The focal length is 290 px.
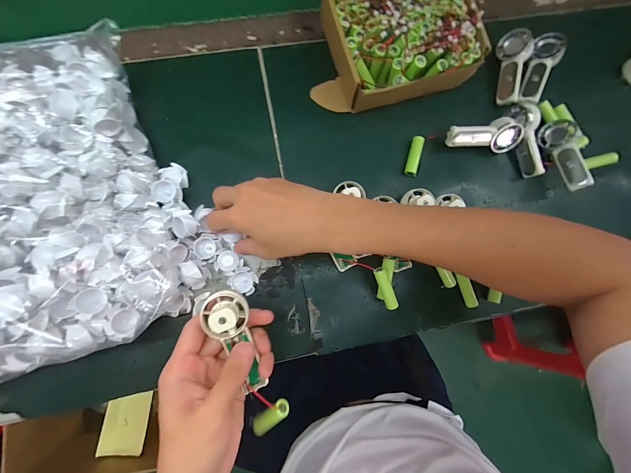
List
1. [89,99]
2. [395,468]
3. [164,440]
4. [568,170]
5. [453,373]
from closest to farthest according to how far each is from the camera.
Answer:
[164,440] → [89,99] → [395,468] → [568,170] → [453,373]

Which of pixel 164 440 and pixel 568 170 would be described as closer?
pixel 164 440

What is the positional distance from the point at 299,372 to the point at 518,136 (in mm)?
474

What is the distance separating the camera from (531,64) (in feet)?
1.235

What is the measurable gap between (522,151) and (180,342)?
17.64 inches

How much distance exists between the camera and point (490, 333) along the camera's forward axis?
1020mm

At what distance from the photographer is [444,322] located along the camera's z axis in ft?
1.162

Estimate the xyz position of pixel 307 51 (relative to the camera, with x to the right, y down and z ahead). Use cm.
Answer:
(-1.1, -24.7, 38.2)

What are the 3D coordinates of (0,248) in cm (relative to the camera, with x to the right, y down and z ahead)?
(-27.7, 1.1, 25.0)

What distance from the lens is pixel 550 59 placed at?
36.6cm

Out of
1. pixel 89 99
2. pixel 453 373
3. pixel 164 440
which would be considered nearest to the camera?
pixel 164 440

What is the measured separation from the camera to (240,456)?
0.471 m

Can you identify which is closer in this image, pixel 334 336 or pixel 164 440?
pixel 164 440

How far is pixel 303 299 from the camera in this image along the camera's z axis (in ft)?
1.125

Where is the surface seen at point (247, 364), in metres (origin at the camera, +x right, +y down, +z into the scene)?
(-0.057, 0.108, 0.239)

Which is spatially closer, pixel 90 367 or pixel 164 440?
pixel 164 440

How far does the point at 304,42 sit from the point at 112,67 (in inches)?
9.00

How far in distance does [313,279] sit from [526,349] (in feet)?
2.984

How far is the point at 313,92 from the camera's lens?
1.208 ft

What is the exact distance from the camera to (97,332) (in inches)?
10.72

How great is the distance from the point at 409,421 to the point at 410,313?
0.464 ft

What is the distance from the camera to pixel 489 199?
14.83 inches

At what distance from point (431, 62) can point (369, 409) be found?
450 mm
